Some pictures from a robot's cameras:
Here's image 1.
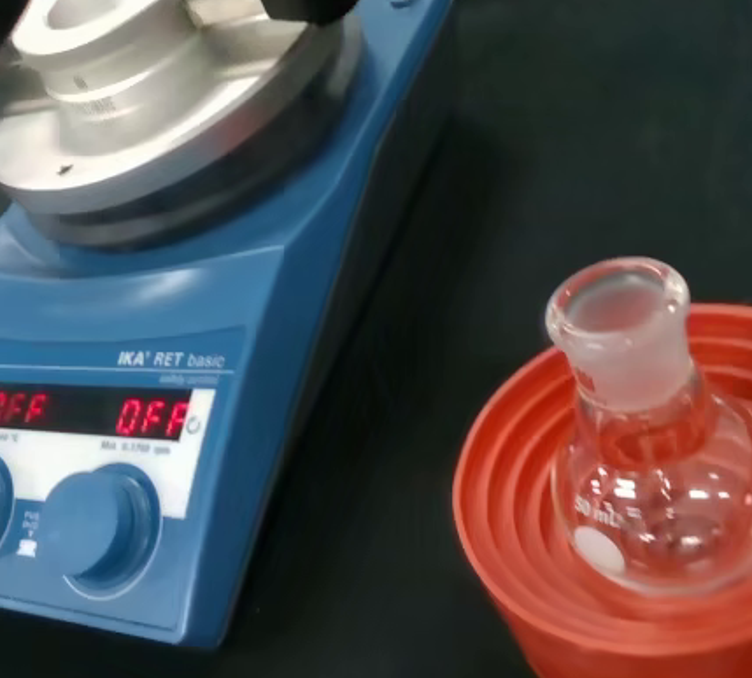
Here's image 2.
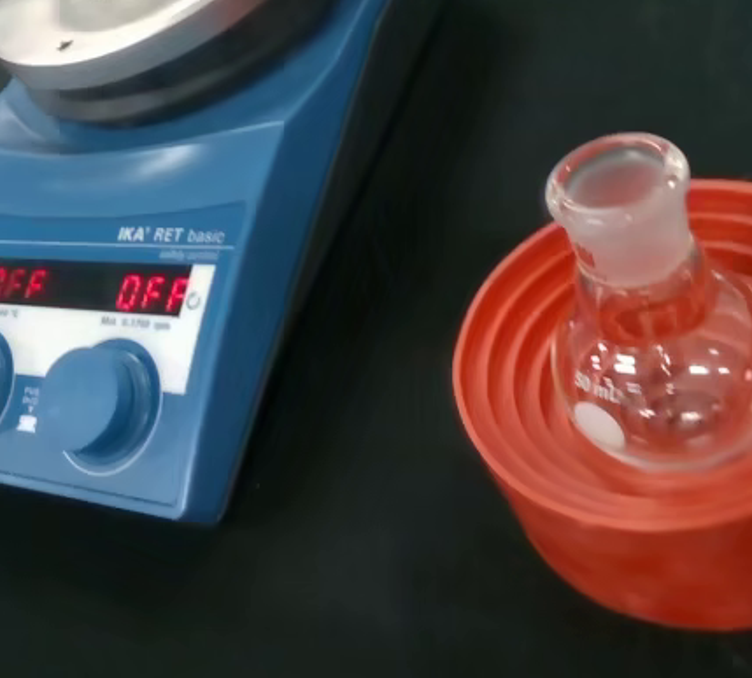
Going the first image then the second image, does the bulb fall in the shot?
no
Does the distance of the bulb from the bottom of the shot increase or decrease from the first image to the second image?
increase
